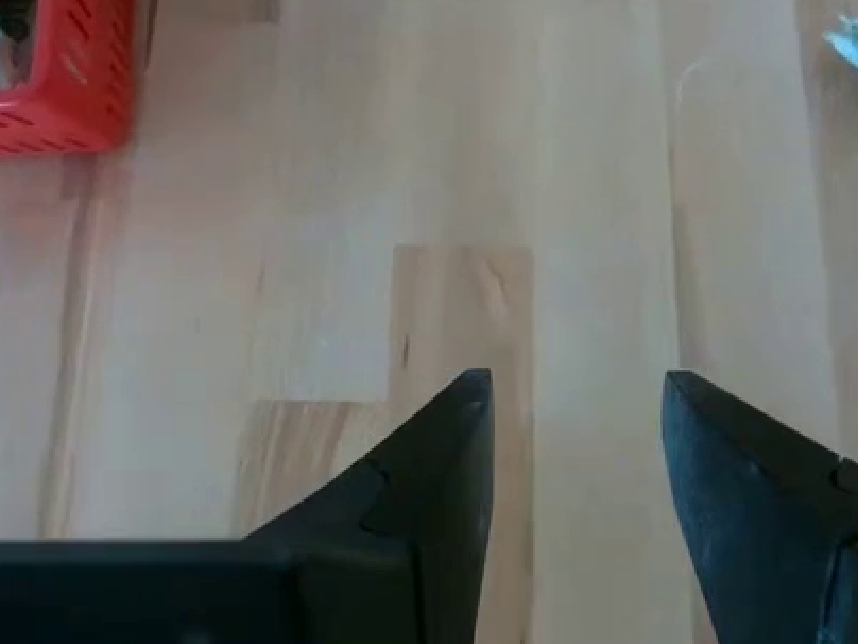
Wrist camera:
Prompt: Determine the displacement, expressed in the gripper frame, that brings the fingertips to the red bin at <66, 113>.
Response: 5.2 inches to the left, 1.4 inches up, 3.6 inches forward

